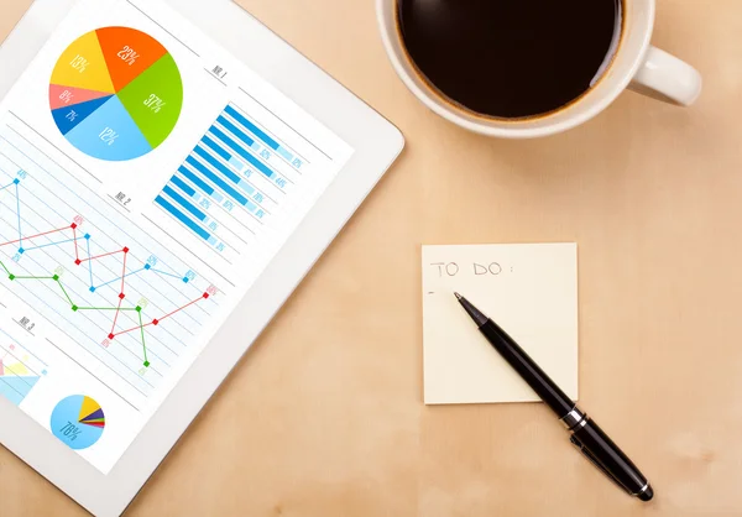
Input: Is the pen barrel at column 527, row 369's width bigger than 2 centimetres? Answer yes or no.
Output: no
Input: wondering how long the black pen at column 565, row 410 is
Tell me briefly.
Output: About 13.8 centimetres.
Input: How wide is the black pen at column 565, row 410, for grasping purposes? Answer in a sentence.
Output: I'd estimate 0.9 centimetres.
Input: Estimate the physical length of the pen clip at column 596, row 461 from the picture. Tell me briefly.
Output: close to 4.0 centimetres
